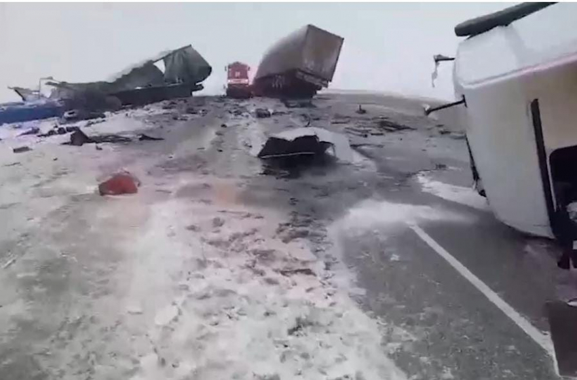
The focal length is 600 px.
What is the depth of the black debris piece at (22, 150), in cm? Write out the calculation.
Endpoints: (12, 151), (30, 148)
Physical size ~ 24.1 cm
Size in pixels = sqrt((30 - 12)**2 + (151 - 148)**2) = 18 px
Depth = focal length * physical size / size in pixels = 600 * 24.1 / 18 = 803.3 cm
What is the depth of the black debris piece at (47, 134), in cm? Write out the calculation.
Endpoints: (38, 136), (55, 131)
Physical size ~ 28.4 cm
Size in pixels = sqrt((55 - 38)**2 + (136 - 131)**2) = 18 px
Depth = focal length * physical size / size in pixels = 600 * 28.4 / 18 = 946.7 cm
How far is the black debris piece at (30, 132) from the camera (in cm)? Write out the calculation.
Endpoints: (18, 134), (39, 131)
Physical size ~ 34.0 cm
Size in pixels = sqrt((39 - 18)**2 + (134 - 131)**2) = 21 px
Depth = focal length * physical size / size in pixels = 600 * 34.0 / 21 = 971.4 cm
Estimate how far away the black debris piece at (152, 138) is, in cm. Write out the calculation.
Endpoints: (138, 138), (163, 138)
Physical size ~ 36.8 cm
Size in pixels = 163 - 138 = 25 px
Depth = focal length * physical size / size in pixels = 600 * 36.8 / 25 = 883.2 cm
